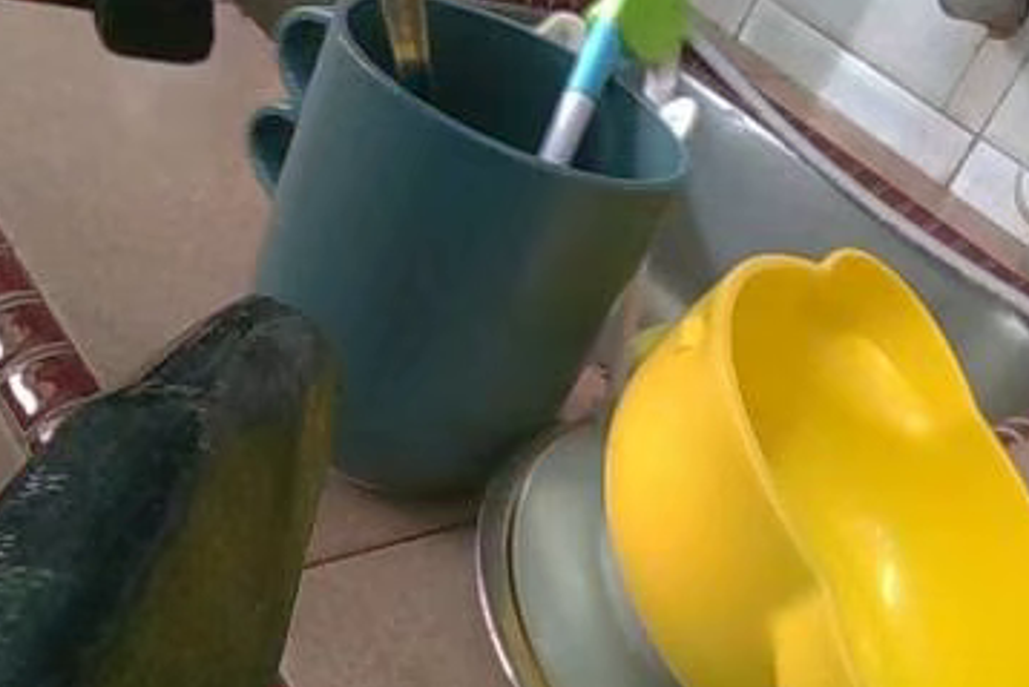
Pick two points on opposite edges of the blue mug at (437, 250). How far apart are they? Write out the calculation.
Real size ~ 7.8 cm
Edge pixels: (282, 162), (594, 340)
Size in pixels = sqrt((594 - 282)**2 + (340 - 162)**2) = 359 px
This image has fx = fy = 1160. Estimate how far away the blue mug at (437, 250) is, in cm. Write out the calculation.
Depth = focal length * real size / size in pixels = 1160 * 7.8 / 359 = 25.2 cm
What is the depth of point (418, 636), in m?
0.233
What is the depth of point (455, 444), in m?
0.259
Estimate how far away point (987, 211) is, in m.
0.690
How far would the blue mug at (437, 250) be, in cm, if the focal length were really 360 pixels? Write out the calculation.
Depth = focal length * real size / size in pixels = 360 * 7.8 / 359 = 7.8 cm
